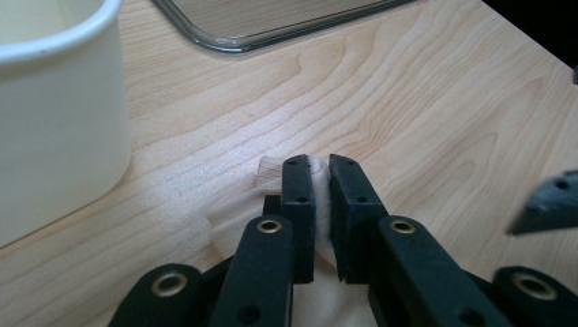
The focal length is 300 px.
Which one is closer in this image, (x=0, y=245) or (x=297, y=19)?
(x=0, y=245)

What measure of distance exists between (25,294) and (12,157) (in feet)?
0.18

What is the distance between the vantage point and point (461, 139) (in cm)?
21.1

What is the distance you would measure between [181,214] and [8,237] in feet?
0.18

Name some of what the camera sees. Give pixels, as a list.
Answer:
- pale cloth (273, 169)

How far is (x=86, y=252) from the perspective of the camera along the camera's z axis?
0.350ft

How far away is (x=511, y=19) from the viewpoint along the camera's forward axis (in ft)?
1.28

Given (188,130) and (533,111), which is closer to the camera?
(188,130)

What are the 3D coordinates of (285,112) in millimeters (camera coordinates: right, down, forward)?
(-2, -30, 173)

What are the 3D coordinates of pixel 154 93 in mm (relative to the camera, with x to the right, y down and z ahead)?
(-69, -36, 152)

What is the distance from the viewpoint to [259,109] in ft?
0.55

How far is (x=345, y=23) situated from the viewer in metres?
0.24

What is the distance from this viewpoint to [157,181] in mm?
128

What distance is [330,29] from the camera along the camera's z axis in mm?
233

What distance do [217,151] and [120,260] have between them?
0.06 metres

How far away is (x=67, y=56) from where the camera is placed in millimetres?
60

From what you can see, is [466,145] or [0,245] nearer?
[0,245]

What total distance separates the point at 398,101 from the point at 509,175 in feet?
0.31
